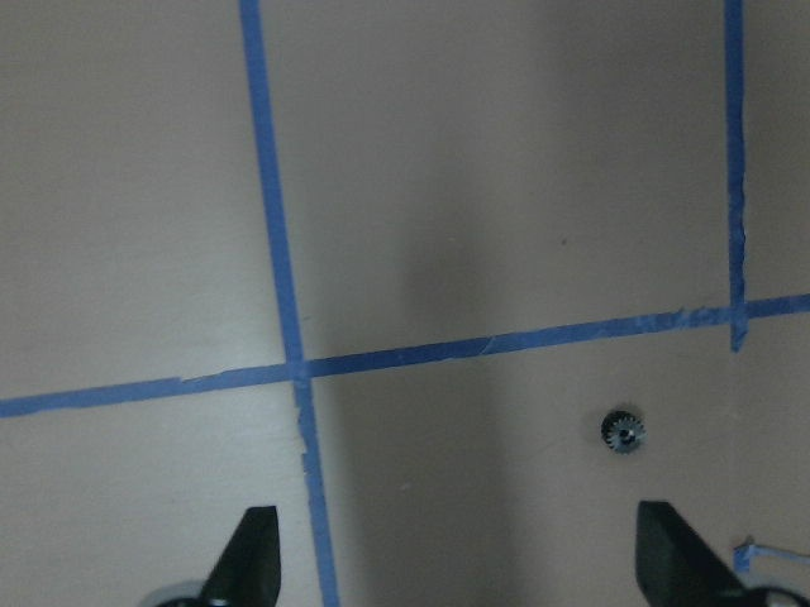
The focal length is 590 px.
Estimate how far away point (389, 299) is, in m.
0.318
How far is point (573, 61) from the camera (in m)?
0.303
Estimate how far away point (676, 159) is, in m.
0.312
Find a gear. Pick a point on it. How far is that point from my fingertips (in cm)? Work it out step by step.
Where the fingertips would meet: pixel (453, 516), depth ~ 16.0 cm
Gear: pixel (623, 430), depth ~ 33.0 cm
Forward = object depth - fingertip depth = 33.0 - 16.0 = 17.0 cm
Right of the fingertips ~ 10.8 cm
Down from the fingertips ~ 1.3 cm
Straight-line distance = sqrt(forward**2 + right**2 + down**2) = sqrt(17.0**2 + 10.8**2 + 1.3**2) = 20.2 cm
